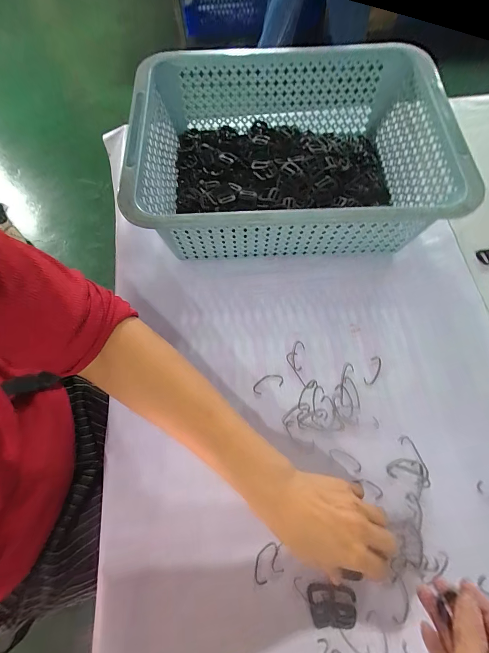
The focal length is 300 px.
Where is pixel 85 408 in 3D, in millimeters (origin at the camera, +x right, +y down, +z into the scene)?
(-218, 112, 413)

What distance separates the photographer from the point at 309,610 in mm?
286

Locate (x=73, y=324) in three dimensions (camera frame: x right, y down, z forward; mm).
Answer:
(-124, -2, 218)

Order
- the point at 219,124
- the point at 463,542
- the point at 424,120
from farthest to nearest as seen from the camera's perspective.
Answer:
the point at 219,124 → the point at 424,120 → the point at 463,542

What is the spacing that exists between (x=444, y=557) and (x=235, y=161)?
53.7cm

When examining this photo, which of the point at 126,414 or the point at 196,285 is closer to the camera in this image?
the point at 126,414

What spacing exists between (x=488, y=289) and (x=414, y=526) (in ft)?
1.016

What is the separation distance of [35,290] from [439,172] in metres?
0.425

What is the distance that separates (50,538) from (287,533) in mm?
292

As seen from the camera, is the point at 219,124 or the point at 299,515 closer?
the point at 299,515

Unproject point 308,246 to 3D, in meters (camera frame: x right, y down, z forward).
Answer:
(0.084, -0.104, 0.391)

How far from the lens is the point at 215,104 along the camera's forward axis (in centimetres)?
44.6

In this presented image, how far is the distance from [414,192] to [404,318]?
164 millimetres

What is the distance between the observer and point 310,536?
0.243m

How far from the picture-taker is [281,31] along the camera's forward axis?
139.1cm

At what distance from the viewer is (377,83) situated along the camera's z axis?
42.6 cm

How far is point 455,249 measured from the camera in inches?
16.42

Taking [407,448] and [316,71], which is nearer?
[407,448]

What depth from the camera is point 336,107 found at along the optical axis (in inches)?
17.92

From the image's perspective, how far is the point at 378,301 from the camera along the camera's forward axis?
1.298 feet

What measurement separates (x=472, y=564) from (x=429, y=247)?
36.6cm

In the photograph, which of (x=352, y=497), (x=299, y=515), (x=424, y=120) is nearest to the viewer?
(x=299, y=515)

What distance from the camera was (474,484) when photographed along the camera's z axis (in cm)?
32.2
